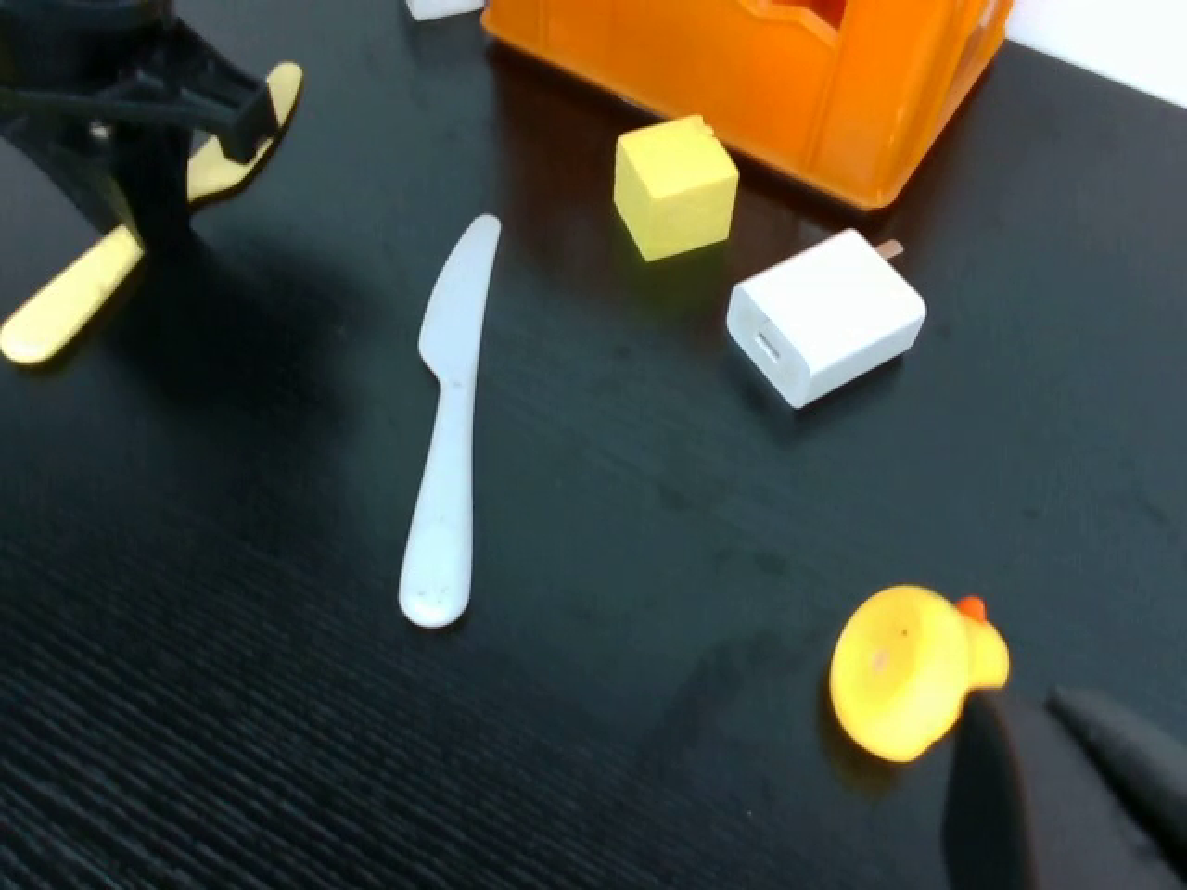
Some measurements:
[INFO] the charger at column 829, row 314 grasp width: 2.4 inches.
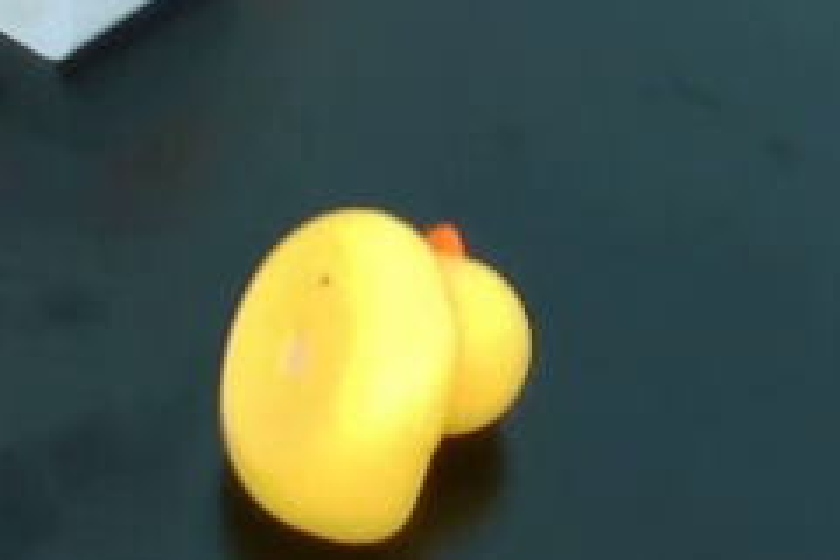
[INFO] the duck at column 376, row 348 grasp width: 2.1 inches.
